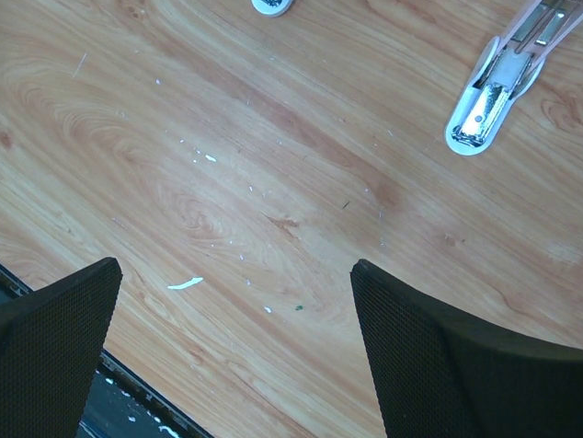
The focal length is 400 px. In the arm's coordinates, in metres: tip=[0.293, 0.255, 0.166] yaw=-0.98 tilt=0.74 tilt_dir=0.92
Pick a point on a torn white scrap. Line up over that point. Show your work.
Torn white scrap: at (195, 281)
Spot straight below the gripper: (300, 207)
Error right in the picture: about -0.087 m
Error up in the picture: about -0.065 m
Picture right, in the arm's axes = (cos(yaw), sin(yaw)) = (cos(-0.98), sin(-0.98)) = (0.557, -0.830)
Picture up, in the arm's axes = (-sin(yaw), cos(yaw)) = (0.830, 0.557)
Move = error right * picture right + error up * picture up = -0.087 * (0.557, -0.830) + (-0.065) * (0.830, 0.557) = (-0.102, 0.036) m
Target = tip + move = (0.293, 0.255) + (-0.102, 0.036) = (0.191, 0.291) m
Length of the move = sqrt((-0.102)^2 + 0.036^2) = 0.108 m
Lined up already (within 0.02 m)? 0.108 >= 0.02, so no
